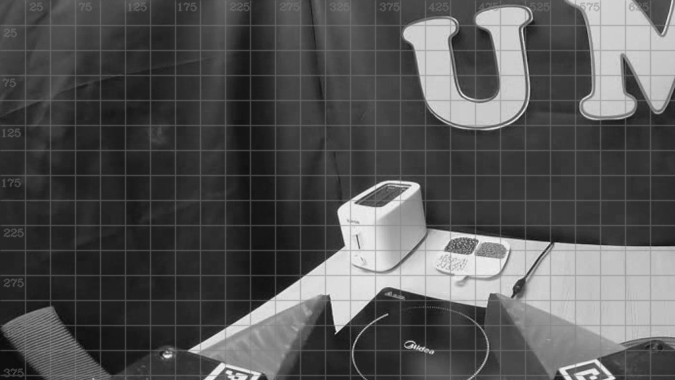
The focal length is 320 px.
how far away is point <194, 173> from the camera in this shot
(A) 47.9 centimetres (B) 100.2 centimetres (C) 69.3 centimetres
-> C
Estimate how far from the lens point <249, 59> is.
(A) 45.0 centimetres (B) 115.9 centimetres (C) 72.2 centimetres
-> C
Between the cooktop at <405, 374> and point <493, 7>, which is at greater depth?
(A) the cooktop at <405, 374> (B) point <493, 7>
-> B
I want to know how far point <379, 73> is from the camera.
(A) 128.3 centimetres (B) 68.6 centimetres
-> B
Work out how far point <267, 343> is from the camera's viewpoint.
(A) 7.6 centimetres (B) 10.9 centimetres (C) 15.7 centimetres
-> B
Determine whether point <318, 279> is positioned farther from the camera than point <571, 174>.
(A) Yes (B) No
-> A
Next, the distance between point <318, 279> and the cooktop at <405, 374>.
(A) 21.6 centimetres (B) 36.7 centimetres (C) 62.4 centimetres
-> B
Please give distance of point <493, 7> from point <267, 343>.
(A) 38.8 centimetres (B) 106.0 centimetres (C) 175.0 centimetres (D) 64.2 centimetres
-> D
